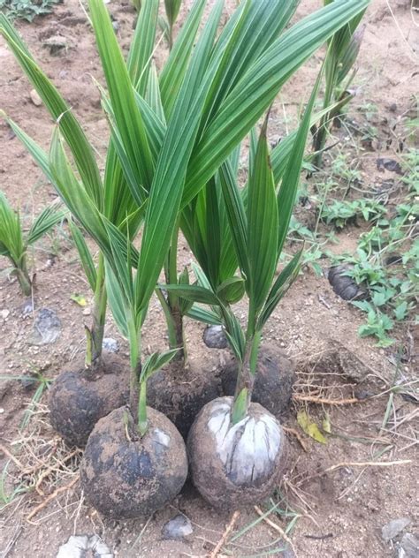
The distance between the lens and the sprouting coconut near column 244, row 424 is 1.37 m.
The actual length of the sprouting coconut near column 244, row 424 is close to 0.73 m.
